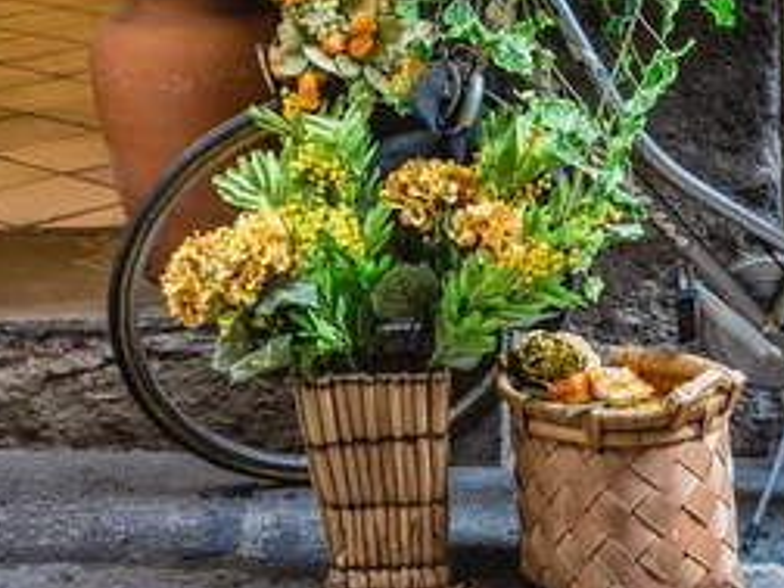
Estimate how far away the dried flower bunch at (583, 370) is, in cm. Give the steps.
Opposite edges: (507, 346), (656, 401)
Real span ~ 30.2 cm
Span in pixels = sqrt((656 - 507)**2 + (401 - 346)**2) = 159 px
Focal length ~ 2400 px
Depth = focal length * real span / span in pixels = 2400 * 30.2 / 159 = 455.8 cm
